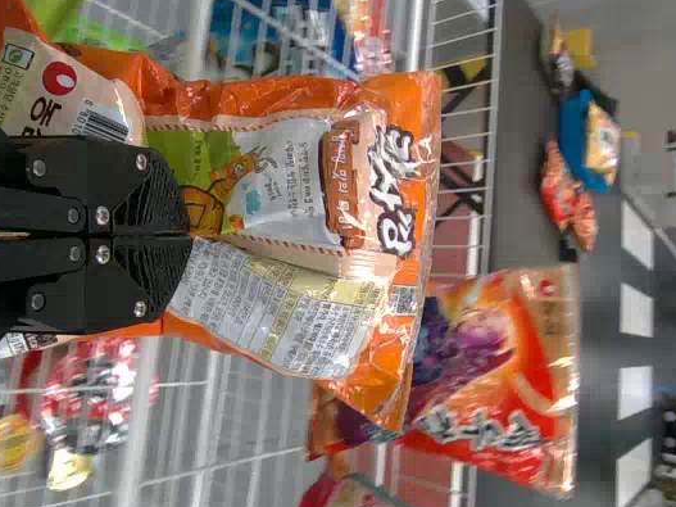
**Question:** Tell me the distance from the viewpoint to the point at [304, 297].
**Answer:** approx. 19.4 cm

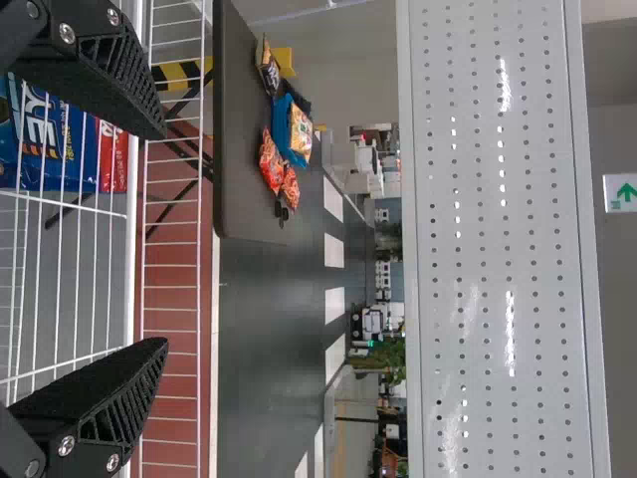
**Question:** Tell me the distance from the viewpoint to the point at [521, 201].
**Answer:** approx. 40.1 cm

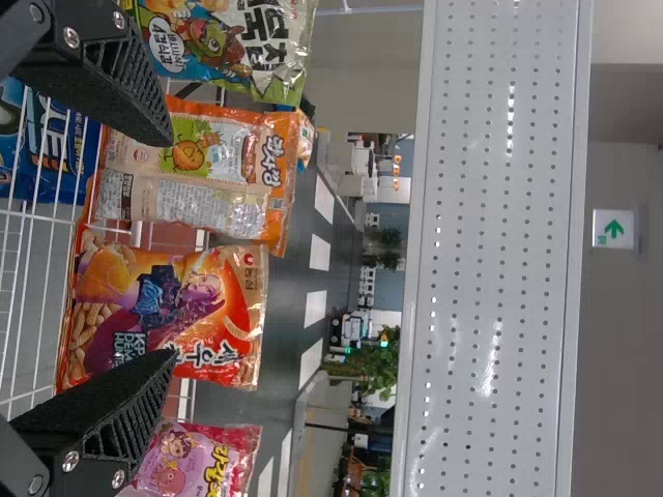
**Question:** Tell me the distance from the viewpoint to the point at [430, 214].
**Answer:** approx. 46.4 cm

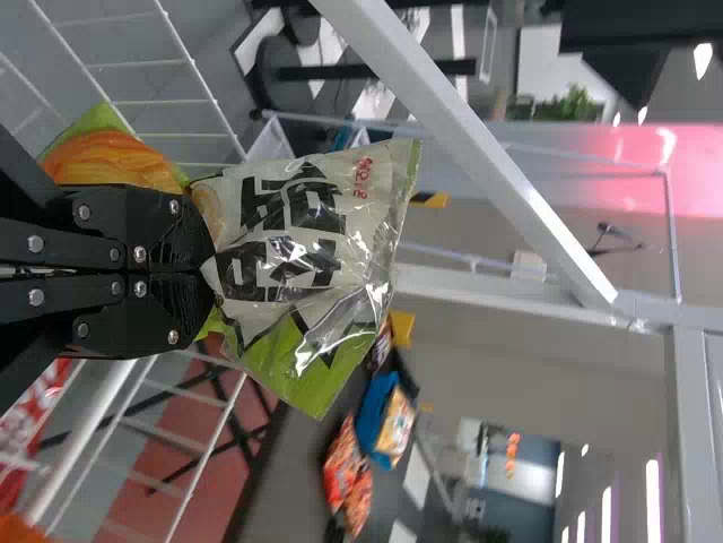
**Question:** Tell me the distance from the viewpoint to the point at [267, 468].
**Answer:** approx. 89.7 cm

